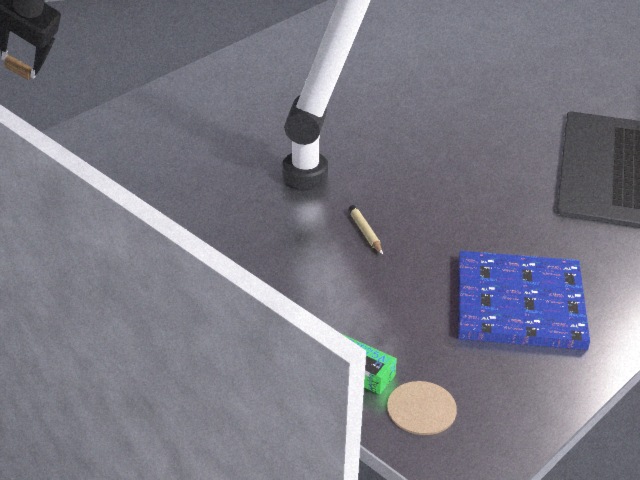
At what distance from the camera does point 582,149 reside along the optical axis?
2.038m

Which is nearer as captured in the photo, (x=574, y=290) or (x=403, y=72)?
(x=574, y=290)

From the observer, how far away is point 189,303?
1023 millimetres

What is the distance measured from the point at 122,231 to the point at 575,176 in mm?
1140

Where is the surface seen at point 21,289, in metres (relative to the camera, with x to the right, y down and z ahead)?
(-0.374, 0.062, 1.325)

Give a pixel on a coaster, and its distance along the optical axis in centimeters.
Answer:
(422, 408), 152.6 centimeters

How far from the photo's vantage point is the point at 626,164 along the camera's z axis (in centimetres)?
200.0

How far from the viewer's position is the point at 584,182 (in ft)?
6.410

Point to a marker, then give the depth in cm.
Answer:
[365, 228], 183.0 cm

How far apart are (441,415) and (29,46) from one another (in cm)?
299.0

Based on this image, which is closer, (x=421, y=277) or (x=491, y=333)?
(x=491, y=333)

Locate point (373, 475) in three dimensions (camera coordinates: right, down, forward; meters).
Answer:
(0.125, 0.552, 2.478)

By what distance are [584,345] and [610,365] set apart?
49 mm

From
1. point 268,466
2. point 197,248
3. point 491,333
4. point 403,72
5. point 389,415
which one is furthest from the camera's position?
point 403,72

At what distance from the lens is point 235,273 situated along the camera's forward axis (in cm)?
95.5

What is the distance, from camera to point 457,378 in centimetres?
157.9

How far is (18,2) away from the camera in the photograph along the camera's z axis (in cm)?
174.5

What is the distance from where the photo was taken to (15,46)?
158.60 inches

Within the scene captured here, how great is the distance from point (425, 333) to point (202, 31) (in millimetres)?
2747
